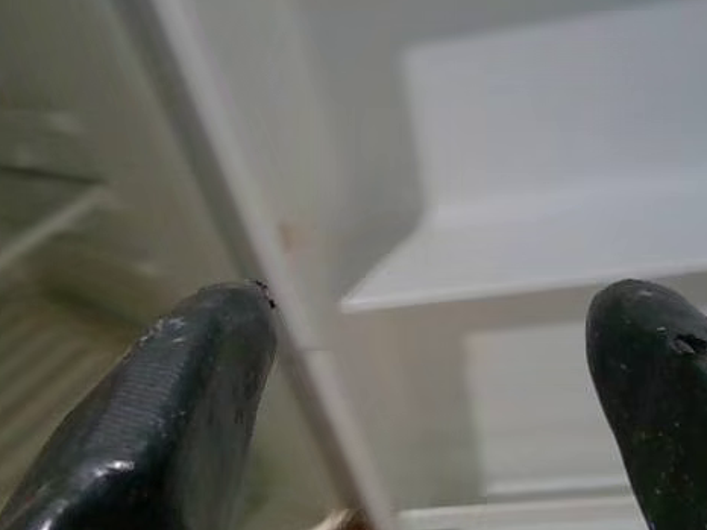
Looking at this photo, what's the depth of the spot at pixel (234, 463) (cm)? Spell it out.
Eight centimetres

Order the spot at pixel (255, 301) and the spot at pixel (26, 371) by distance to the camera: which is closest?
The spot at pixel (255, 301)

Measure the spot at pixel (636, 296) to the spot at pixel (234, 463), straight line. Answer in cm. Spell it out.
Six centimetres

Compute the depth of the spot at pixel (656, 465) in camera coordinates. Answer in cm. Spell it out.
Eight centimetres

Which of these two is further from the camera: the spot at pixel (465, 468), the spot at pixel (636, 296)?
The spot at pixel (465, 468)

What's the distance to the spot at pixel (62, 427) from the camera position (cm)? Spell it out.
Six centimetres

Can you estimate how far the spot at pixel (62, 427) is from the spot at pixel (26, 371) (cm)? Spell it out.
Fifty-six centimetres

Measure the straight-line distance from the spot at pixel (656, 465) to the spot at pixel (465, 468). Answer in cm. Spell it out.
Forty-seven centimetres

